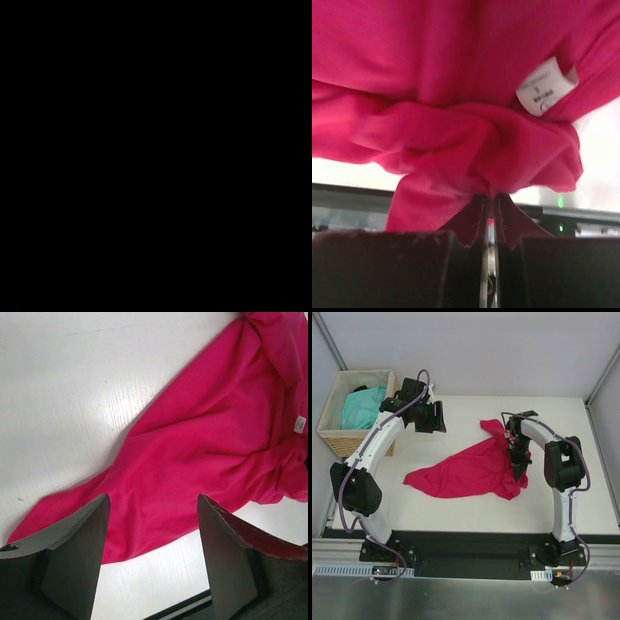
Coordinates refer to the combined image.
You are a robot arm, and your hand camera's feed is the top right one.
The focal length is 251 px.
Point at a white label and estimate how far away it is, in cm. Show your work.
Position in the image: (546, 85)
Edge pixels: (535, 69), (560, 99)
Apparent size = sqrt((560 - 535)^2 + (99 - 69)^2) = 39 px
Physical size: about 1.6 cm
Distance = focal length * physical size / apparent size = 251 * 1.6 / 39 = 10.3 cm
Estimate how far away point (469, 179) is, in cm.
12.4
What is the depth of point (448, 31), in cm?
8.6
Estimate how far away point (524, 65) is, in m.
0.096
